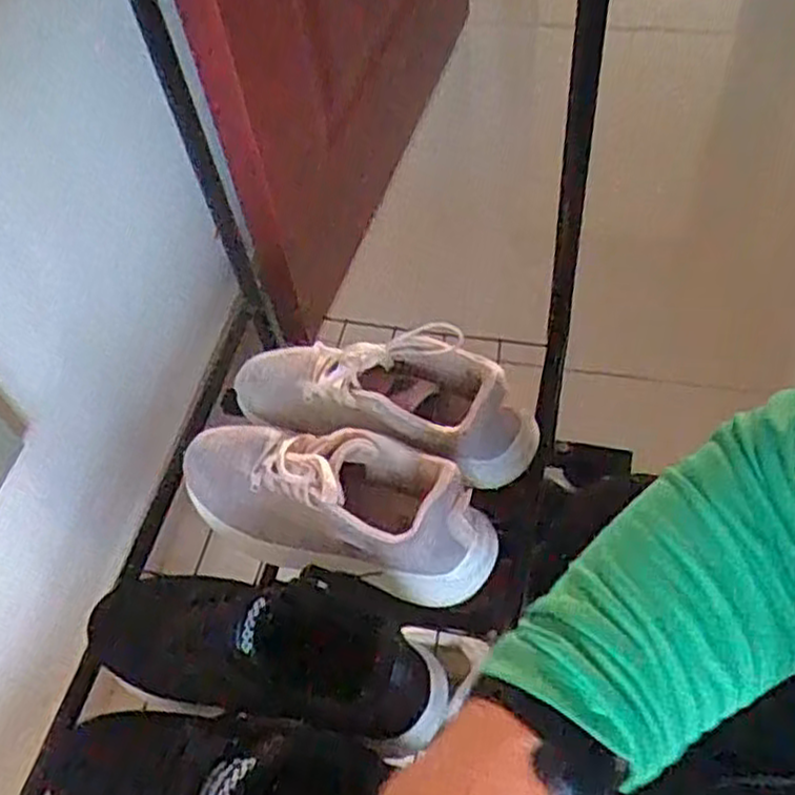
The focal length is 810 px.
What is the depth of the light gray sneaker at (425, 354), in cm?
64.4
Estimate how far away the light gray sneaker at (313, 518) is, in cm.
59.6
